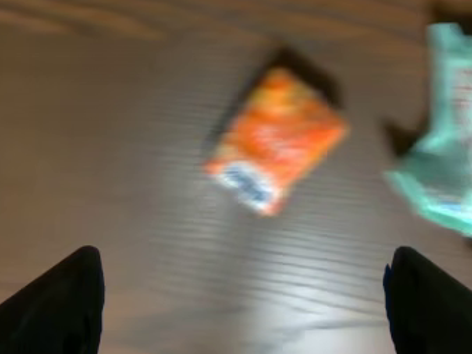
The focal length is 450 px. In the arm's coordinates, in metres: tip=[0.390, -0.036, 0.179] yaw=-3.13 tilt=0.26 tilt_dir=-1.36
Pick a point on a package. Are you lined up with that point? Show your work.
Package: at (286, 131)
Spot straight below the gripper: (253, 114)
Error right in the image ≈ 0.018 m
Error up in the image ≈ -0.008 m
Image right, in the arm's axes = (cos(yaw), sin(yaw)) = (cos(-3.13), sin(-3.13)) = (-1.000, -0.012)
Image up, in the arm's axes = (-sin(yaw), cos(yaw)) = (0.012, -1.000)
Move = error right * image right + error up * image up = 0.018 * (-1.000, -0.012) + (-0.008) * (0.012, -1.000) = (-0.018, 0.008) m
New position = tip + move = (0.390, -0.036) + (-0.018, 0.008) = (0.372, -0.028) m
Distance to move = sqrt((-0.018)^2 + 0.008^2) = 0.01970 m
Lined up (within 0.02 m)? 0.01970 < 0.02, so yes
